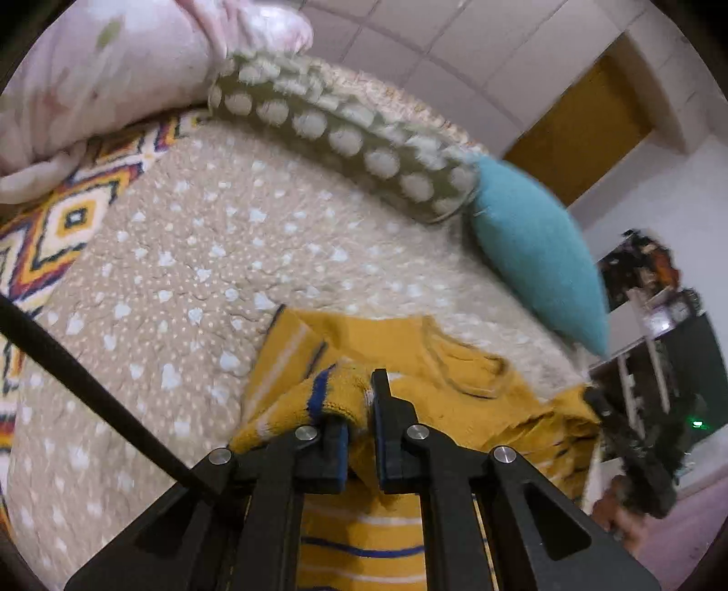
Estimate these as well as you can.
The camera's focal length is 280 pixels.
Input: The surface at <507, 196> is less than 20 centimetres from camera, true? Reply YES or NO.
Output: NO
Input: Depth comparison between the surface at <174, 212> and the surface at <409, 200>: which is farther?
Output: the surface at <409, 200>
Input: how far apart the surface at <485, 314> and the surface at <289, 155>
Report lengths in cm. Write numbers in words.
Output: thirty-four centimetres
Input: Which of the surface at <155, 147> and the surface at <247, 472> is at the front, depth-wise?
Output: the surface at <247, 472>
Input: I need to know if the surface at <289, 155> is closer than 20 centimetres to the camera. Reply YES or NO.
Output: NO
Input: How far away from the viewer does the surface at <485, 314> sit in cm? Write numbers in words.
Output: thirty-six centimetres
